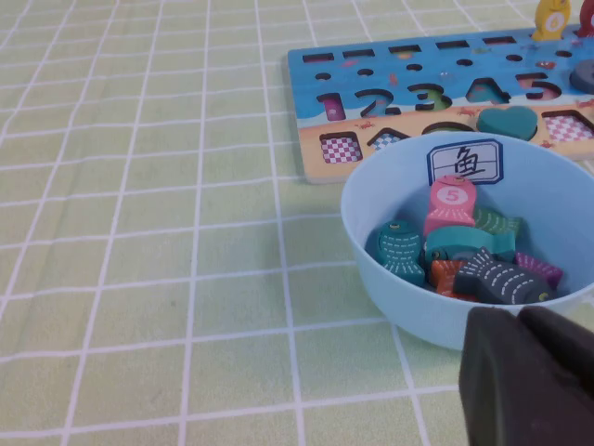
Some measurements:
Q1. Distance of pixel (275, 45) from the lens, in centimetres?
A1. 50.8 centimetres

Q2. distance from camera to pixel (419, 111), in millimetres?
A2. 401 millimetres

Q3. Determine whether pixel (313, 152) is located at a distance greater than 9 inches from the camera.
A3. yep

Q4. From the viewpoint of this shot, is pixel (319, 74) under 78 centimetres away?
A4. yep

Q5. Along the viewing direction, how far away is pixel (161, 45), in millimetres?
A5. 523 millimetres

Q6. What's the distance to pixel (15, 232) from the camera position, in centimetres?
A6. 33.8 centimetres

